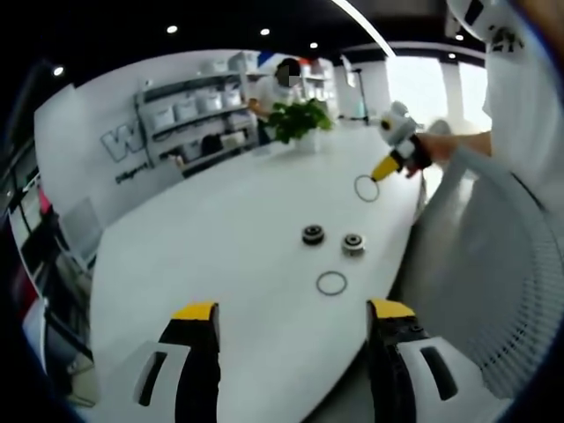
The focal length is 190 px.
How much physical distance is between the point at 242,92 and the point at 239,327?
2958mm

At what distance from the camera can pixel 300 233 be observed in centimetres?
37.6

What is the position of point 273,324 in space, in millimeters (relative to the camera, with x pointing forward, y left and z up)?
(215, 19, -141)

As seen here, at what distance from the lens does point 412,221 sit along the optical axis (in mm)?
337

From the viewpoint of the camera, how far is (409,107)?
3.487 metres

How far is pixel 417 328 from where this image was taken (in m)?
0.062

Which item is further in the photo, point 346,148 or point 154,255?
point 346,148

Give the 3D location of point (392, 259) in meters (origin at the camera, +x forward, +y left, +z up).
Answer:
(0.267, -0.170, -0.071)

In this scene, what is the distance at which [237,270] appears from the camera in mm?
314

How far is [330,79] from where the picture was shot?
12.149 ft

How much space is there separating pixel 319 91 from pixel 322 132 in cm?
287.1

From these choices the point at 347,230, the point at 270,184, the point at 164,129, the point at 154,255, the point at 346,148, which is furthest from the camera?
the point at 164,129

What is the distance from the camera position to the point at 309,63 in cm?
331.3

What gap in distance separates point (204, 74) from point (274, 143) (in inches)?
57.74

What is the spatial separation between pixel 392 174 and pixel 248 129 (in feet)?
9.375

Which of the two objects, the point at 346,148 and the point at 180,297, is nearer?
the point at 180,297

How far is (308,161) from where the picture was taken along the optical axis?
0.817 meters

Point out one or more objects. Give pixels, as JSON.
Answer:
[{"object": "ring", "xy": [367, 187]}]
